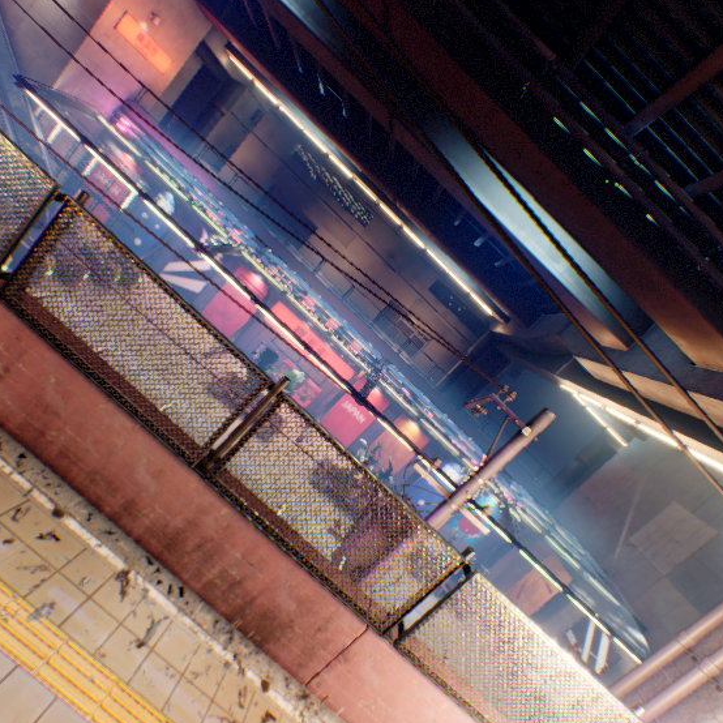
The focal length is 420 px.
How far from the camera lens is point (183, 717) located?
11.0 ft

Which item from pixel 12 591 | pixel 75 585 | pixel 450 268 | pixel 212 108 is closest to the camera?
pixel 12 591

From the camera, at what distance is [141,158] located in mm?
16057

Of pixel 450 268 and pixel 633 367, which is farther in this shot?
pixel 450 268

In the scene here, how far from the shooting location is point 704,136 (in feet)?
24.3

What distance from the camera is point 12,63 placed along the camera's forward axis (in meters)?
21.9

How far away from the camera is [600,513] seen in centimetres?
2389

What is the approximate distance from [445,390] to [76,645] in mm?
34552

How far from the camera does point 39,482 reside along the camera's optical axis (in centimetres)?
405

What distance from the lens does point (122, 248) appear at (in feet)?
12.5

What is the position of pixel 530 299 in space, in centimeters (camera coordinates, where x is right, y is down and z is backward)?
(1026, -372, -2502)

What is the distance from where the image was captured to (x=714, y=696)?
5999mm

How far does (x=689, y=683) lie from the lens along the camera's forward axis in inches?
240

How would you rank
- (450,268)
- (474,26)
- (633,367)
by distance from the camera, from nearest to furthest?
(474,26) → (633,367) → (450,268)

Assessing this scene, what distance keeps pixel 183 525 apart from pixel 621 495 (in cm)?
2657

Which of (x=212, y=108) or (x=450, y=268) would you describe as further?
(x=212, y=108)

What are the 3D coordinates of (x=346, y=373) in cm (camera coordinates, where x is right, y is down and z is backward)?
(-92, 83, -2714)

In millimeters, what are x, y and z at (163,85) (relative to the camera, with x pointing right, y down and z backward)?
(-12595, -17645, -27609)

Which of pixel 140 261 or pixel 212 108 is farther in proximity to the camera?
pixel 212 108

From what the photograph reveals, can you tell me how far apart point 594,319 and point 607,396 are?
340cm

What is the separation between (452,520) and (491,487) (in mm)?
12558

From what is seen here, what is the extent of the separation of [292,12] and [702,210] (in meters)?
13.4

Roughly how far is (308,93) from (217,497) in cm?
2652
